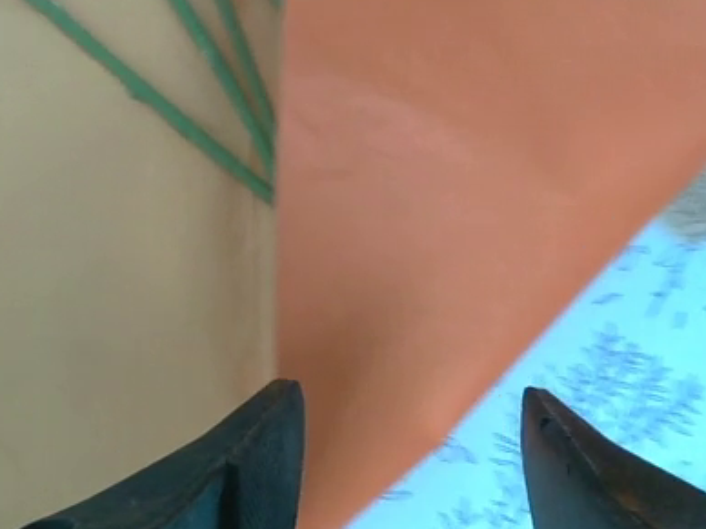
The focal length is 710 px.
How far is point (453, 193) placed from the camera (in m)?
0.235

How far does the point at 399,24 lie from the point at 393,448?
0.139m

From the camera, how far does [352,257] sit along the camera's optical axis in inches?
9.15

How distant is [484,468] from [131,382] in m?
0.118

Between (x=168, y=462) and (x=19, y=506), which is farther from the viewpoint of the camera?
(x=19, y=506)

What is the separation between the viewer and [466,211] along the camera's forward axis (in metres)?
0.235

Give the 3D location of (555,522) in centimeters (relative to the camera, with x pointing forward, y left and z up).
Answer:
(10.3, -3.0, -3.9)

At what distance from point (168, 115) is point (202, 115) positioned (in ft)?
0.036

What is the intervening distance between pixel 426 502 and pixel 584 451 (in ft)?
0.461

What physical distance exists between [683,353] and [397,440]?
10.2 centimetres

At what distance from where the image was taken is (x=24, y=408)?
22.9 centimetres

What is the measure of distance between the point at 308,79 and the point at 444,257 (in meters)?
0.073

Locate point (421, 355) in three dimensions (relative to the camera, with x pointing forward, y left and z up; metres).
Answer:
(0.232, -0.023, -0.030)

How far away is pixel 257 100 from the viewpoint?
0.239 metres

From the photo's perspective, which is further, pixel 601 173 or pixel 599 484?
pixel 601 173

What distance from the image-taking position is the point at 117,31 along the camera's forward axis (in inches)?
9.45

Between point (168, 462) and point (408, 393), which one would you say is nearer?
point (168, 462)

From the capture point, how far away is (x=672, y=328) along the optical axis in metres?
0.236

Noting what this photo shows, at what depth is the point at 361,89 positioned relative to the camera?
237 mm

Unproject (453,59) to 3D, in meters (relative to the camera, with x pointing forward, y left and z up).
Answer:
(0.239, -0.034, 0.068)

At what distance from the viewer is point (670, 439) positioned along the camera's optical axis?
232mm
